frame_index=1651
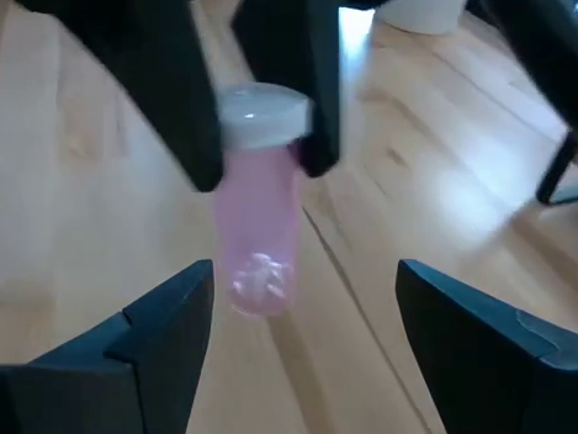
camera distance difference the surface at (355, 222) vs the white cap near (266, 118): 6 inches
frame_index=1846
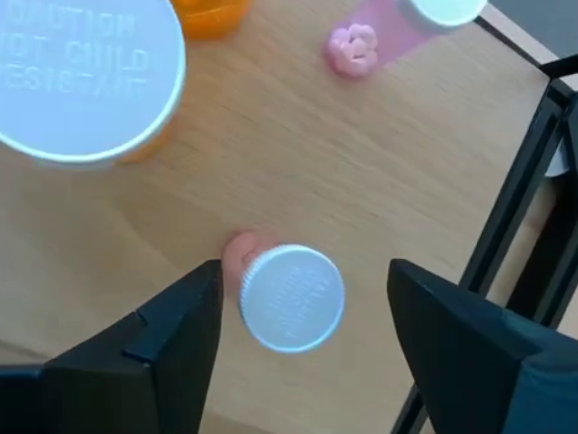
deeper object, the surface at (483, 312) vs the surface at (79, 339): the surface at (79, 339)
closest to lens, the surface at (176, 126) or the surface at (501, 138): the surface at (176, 126)
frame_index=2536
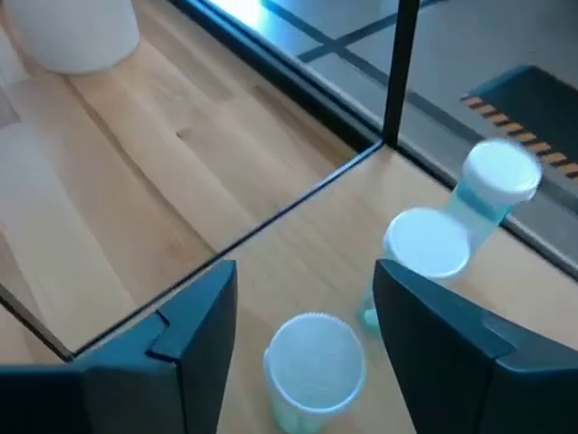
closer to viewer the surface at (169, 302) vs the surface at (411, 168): the surface at (169, 302)
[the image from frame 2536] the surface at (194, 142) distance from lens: 12 inches
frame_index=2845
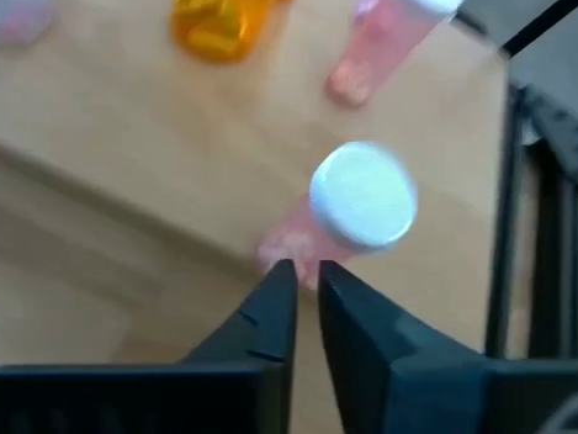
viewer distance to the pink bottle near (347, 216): 4 inches
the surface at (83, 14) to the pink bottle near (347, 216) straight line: 6 inches
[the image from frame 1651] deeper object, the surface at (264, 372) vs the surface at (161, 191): the surface at (161, 191)
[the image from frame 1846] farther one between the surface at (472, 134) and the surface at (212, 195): the surface at (472, 134)
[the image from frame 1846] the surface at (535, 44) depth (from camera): 9 inches
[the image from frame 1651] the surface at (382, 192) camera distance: 10 inches
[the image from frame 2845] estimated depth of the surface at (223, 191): 6 inches
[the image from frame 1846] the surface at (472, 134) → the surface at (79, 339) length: 7 inches
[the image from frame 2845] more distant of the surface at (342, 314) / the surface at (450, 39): the surface at (450, 39)
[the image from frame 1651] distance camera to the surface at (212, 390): 6 inches
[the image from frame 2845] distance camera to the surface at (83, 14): 6 inches
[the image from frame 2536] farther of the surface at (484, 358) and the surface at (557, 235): the surface at (557, 235)
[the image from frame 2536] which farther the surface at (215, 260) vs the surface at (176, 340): the surface at (215, 260)
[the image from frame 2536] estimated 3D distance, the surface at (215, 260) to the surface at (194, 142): 5 inches
